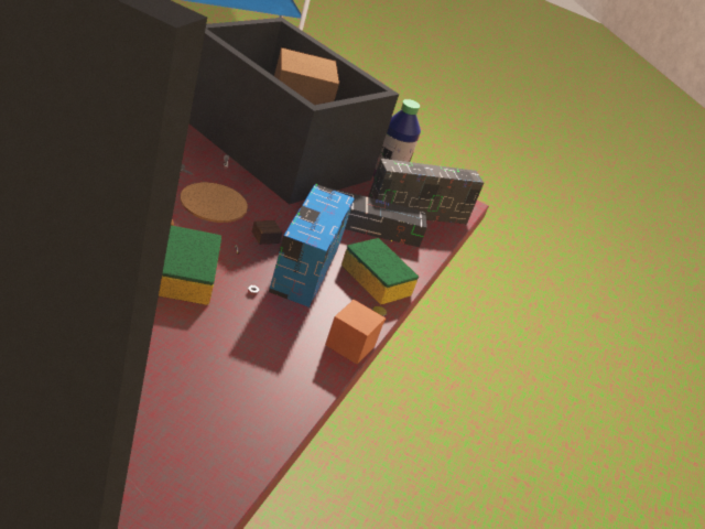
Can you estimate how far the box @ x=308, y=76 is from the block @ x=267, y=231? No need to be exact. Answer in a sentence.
Taking depth into account, the block @ x=267, y=231 and the box @ x=308, y=76 are 1 foot apart.

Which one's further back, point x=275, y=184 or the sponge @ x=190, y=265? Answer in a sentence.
In terms of distance to the camera, between point x=275, y=184 and the sponge @ x=190, y=265 the larger belongs to point x=275, y=184.

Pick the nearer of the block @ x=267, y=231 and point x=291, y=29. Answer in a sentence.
The block @ x=267, y=231 and point x=291, y=29 differ in depth, and the closer of them is the block @ x=267, y=231.

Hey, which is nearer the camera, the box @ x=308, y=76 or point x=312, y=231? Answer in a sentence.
Between the box @ x=308, y=76 and point x=312, y=231, the one closer to the camera is point x=312, y=231.

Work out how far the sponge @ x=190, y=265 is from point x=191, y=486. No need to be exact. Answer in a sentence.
In the real scene, the sponge @ x=190, y=265 and point x=191, y=486 are separated by 1 foot, point to point.

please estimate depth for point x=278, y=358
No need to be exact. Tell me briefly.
In camera coordinates, point x=278, y=358 has a depth of 4 feet.

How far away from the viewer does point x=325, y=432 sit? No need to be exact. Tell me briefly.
In camera coordinates, point x=325, y=432 has a depth of 6 feet.

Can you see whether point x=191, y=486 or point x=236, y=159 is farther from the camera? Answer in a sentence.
In this photo, of point x=191, y=486 and point x=236, y=159, the more distant one is point x=236, y=159.

